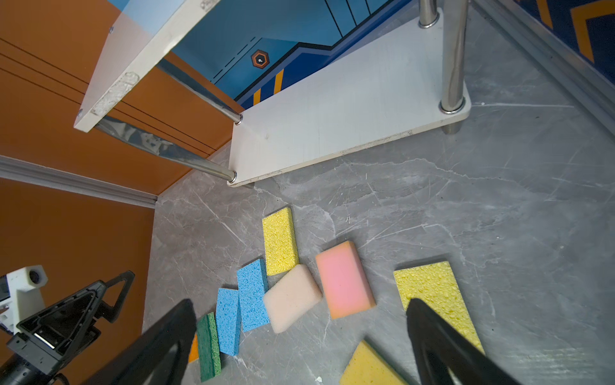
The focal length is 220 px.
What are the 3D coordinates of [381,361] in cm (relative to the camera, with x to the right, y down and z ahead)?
(11.5, 23.2, 30.5)

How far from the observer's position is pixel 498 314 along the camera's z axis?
0.878ft

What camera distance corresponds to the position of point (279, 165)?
1.507 ft

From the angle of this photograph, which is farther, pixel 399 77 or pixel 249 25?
pixel 249 25

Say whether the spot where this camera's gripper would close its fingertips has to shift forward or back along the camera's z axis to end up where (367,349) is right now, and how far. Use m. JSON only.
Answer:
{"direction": "forward", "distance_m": 0.225}

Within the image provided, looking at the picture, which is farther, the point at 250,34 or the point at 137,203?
the point at 137,203

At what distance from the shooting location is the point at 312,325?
0.40 meters

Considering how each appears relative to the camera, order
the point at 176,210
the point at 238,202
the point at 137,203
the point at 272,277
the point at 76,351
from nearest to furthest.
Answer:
1. the point at 76,351
2. the point at 272,277
3. the point at 238,202
4. the point at 176,210
5. the point at 137,203

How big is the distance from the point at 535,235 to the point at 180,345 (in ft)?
1.27

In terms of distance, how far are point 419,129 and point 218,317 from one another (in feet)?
1.82

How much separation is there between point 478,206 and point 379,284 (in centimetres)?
18.1

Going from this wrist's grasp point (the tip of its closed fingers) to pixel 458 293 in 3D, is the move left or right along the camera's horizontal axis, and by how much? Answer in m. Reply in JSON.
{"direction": "right", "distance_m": 0.208}

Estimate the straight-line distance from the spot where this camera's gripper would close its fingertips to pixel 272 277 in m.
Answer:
0.41

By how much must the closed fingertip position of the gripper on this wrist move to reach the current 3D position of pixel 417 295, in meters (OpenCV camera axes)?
(0.168, 0.094, 0.212)

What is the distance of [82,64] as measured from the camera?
0.47 m

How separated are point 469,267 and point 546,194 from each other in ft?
0.41

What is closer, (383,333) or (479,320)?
(479,320)

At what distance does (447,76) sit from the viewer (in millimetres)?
256

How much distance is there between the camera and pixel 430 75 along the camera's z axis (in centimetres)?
33.4

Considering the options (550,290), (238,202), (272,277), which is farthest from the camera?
(238,202)

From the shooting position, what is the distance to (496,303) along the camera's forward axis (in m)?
0.27

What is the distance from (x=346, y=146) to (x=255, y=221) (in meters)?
0.29

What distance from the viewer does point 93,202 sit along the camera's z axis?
77.4 cm

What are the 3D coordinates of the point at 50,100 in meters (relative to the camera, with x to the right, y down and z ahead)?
(-0.600, -0.194, 0.518)

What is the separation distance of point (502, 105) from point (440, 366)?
397 mm

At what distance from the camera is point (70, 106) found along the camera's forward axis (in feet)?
1.77

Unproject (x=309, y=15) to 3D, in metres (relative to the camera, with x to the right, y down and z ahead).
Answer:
(0.021, -0.354, 0.480)
